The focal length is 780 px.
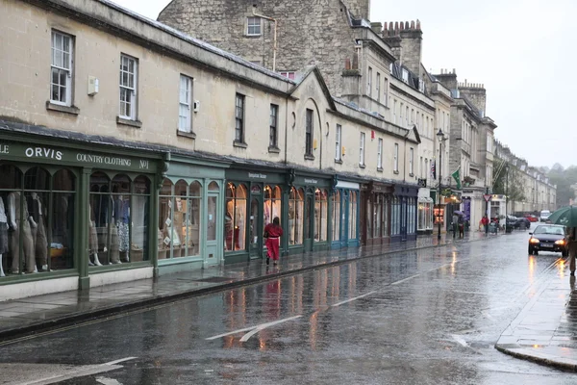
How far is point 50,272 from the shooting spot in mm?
17781

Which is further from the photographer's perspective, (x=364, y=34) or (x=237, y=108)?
(x=364, y=34)

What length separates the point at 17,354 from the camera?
11133 millimetres

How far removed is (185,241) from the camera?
80.5 feet

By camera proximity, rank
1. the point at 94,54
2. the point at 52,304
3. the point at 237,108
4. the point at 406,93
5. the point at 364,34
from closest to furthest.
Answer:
the point at 52,304, the point at 94,54, the point at 237,108, the point at 364,34, the point at 406,93

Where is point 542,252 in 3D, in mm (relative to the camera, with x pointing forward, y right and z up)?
(42906, 14062, -3323)

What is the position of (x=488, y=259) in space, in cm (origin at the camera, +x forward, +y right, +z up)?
(3544, 911, -305)

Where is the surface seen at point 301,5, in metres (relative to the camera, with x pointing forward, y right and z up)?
(47.94, 0.80, 11.55)

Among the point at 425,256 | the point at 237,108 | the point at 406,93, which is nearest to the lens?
the point at 237,108

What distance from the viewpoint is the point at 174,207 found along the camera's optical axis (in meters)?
23.7

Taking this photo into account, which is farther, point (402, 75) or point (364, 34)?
point (402, 75)

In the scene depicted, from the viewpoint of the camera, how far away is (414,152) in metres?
56.2

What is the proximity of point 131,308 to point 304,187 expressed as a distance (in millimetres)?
19433

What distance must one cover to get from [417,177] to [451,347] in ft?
165

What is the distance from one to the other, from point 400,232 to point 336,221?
13615mm

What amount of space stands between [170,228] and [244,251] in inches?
233

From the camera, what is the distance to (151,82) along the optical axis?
22.8 metres

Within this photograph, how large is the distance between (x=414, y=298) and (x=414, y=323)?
13.9ft

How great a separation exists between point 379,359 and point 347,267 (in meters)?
18.4

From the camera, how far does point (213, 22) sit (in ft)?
157

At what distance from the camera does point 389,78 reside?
57688 millimetres

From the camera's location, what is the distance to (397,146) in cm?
5200

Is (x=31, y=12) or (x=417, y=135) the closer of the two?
(x=31, y=12)
